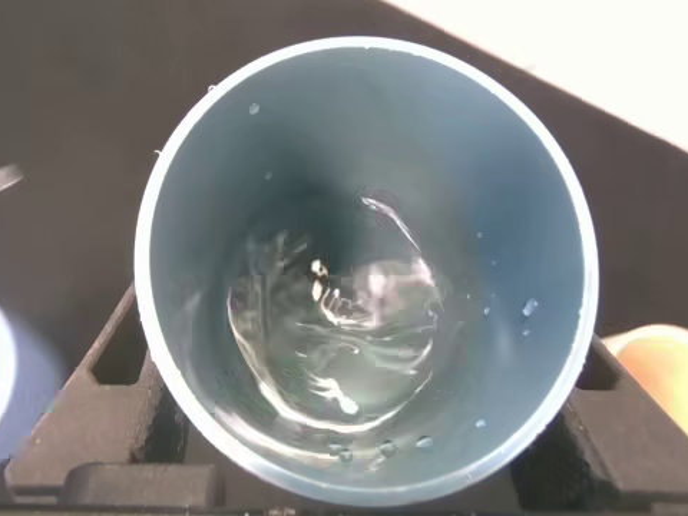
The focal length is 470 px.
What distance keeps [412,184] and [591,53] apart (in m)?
0.36

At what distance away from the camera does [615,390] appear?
8.2 centimetres

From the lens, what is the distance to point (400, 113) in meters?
0.09

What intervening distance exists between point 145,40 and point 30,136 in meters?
0.11

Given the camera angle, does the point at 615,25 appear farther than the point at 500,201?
Yes

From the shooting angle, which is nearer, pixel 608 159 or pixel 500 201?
pixel 500 201

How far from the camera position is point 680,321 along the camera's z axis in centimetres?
37.3

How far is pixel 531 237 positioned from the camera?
0.281 ft

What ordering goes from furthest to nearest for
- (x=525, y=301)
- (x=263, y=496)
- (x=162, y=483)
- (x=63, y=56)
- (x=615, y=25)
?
(x=615, y=25) > (x=63, y=56) > (x=263, y=496) > (x=525, y=301) > (x=162, y=483)

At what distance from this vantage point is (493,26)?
0.39m

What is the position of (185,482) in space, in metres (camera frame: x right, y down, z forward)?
(-0.022, 0.031, 0.061)

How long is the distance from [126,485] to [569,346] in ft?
0.21

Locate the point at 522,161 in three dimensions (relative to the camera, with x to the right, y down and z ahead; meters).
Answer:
(0.030, -0.016, 0.082)

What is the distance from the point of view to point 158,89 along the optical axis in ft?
1.08

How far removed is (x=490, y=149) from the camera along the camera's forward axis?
0.285ft

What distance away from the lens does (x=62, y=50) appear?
32.4cm

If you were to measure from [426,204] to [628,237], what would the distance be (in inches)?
13.42
